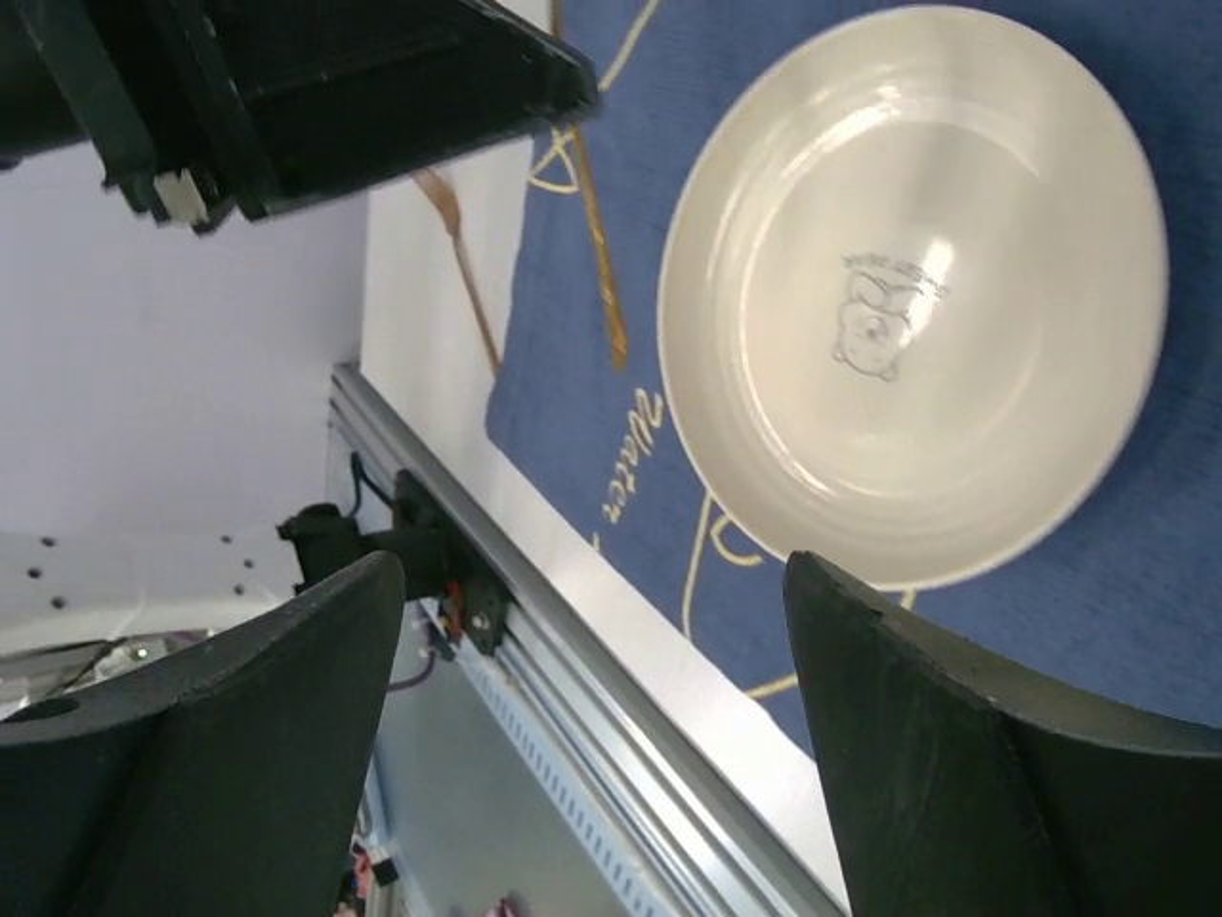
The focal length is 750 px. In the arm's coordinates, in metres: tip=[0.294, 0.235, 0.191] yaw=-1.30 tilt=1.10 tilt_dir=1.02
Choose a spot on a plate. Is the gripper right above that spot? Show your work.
Plate: pixel (917, 287)
Spot straight below the gripper: (990, 480)
Offset right in the picture ≈ -0.033 m
Offset up in the picture ≈ 0.065 m
Picture right, in the arm's axes = (cos(yaw), sin(yaw)) = (cos(-1.30), sin(-1.30)) = (0.267, -0.964)
Picture up, in the arm's axes = (-sin(yaw), cos(yaw)) = (0.964, 0.267)
Move = offset right × picture right + offset up × picture up = -0.033 × (0.267, -0.964) + 0.065 × (0.964, 0.267) = (0.054, 0.049) m
Goal = tip + move = (0.294, 0.235) + (0.054, 0.049) = (0.348, 0.284) m
Length of the move = √(0.054² + 0.049²) = 0.073 m
Lined up (within 0.02 m)? 0.073 ≥ 0.02, so no
